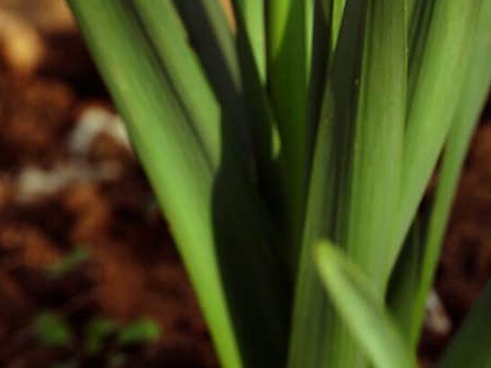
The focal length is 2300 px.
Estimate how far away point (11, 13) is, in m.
1.019
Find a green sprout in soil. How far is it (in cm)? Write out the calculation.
Pixel: (90, 342)
Edge pixels: (43, 347), (159, 333)
Apparent span = √((159 - 43)² + (347 - 333)²) = 117 px
Physical span ≈ 3.9 cm
Distance from the camera = focal length × physical span / apparent span = 2300 × 3.9 / 117 = 76.7 cm
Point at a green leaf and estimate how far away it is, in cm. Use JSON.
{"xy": [141, 75], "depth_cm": 61.4}
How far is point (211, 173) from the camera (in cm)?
63.2
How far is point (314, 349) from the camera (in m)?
0.606
